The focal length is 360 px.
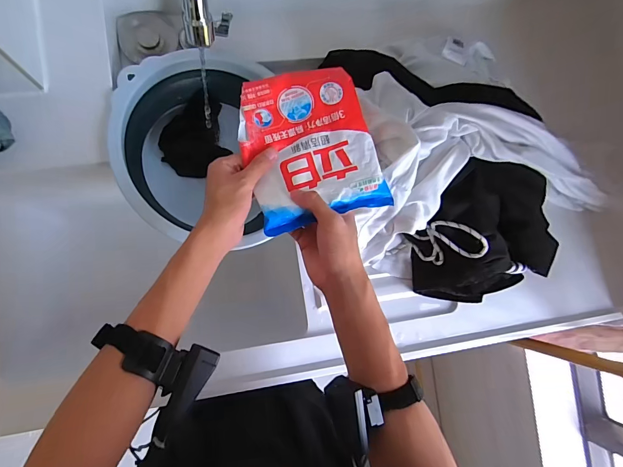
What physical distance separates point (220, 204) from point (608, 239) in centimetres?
81.9

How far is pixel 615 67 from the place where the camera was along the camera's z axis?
706mm

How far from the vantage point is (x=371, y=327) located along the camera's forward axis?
384 mm

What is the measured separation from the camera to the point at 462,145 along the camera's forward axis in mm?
496

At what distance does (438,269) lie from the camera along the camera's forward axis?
0.58 meters

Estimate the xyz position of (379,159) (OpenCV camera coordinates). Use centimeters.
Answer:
(8.5, -9.5, 46.6)

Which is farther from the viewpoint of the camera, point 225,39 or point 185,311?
point 225,39

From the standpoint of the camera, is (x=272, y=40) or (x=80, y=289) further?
(x=80, y=289)

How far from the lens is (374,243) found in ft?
1.88

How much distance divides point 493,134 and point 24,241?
72.4 cm

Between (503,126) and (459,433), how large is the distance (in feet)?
4.27

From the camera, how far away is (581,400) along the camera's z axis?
3.671 feet

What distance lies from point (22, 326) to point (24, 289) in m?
0.06

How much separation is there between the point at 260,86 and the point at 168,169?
0.745 ft

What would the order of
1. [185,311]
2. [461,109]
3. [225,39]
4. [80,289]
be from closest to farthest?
[185,311], [461,109], [225,39], [80,289]

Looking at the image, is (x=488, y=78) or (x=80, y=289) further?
(x=80, y=289)

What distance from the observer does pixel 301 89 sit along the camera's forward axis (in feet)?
1.42

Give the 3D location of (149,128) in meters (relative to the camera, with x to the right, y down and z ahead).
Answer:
(-0.249, -0.161, 0.520)

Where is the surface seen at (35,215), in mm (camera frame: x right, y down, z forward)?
(-470, -31, 556)

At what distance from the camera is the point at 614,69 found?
2.318 ft

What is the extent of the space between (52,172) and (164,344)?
48.2 centimetres

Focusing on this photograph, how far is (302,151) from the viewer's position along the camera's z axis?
0.43 metres

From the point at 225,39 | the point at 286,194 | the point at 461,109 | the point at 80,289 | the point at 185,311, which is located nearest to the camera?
the point at 185,311
